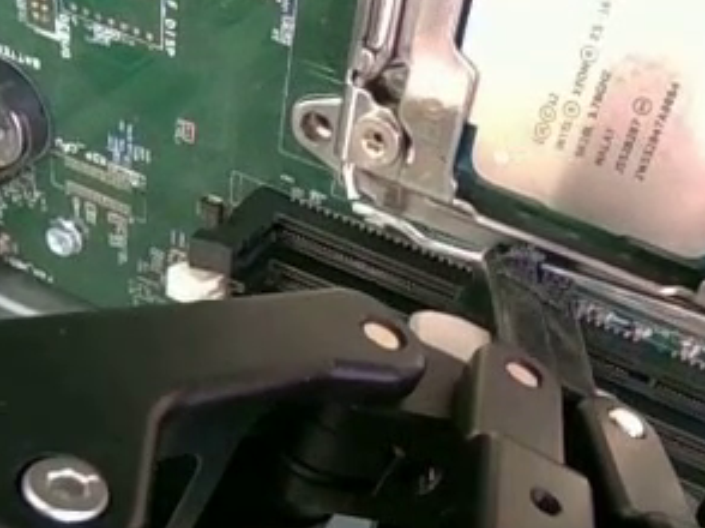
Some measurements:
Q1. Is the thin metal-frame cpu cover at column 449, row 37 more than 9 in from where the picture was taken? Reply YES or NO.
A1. NO

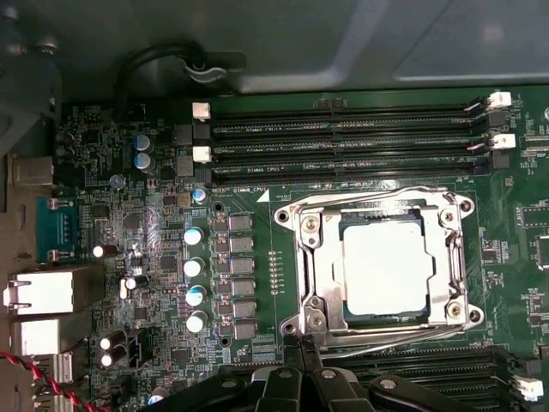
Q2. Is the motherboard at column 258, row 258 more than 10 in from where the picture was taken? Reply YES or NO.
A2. NO

